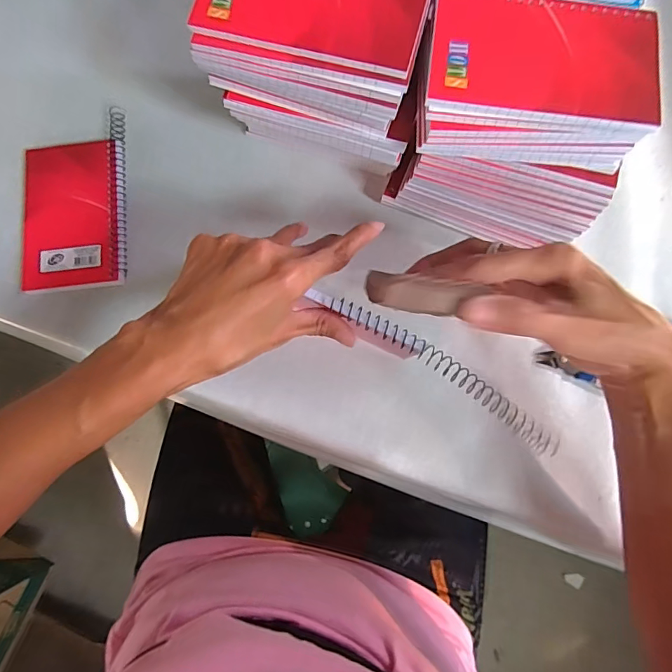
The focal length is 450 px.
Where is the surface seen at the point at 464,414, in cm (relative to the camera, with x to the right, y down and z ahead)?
(9.8, 6.0, 35.6)

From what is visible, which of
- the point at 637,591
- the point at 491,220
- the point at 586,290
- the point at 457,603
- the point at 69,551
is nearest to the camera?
the point at 586,290

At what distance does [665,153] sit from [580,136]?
0.184 metres

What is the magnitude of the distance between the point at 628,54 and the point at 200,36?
9.96 inches

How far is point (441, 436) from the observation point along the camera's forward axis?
354 millimetres

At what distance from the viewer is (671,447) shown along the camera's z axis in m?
0.267

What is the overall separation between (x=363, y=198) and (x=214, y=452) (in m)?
0.352

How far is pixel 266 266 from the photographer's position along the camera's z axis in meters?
0.252

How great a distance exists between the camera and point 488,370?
371 mm

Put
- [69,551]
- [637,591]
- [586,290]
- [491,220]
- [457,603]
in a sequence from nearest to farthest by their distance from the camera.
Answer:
1. [586,290]
2. [637,591]
3. [491,220]
4. [457,603]
5. [69,551]

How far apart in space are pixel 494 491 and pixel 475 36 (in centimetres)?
30.8

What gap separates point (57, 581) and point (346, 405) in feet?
3.973

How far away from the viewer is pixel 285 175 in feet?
1.295

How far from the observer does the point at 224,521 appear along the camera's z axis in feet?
1.636

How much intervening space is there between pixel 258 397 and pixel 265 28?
0.248m

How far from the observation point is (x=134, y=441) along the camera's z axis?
1.177 meters

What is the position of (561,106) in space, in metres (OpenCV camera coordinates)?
(0.128, -0.131, 0.263)

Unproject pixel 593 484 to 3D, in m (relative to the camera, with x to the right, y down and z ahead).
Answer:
(0.191, 0.111, 0.355)

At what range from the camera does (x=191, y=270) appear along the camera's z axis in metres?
0.260

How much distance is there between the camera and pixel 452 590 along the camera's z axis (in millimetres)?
470

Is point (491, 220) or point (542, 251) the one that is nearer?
point (542, 251)

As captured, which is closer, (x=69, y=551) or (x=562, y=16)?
(x=562, y=16)
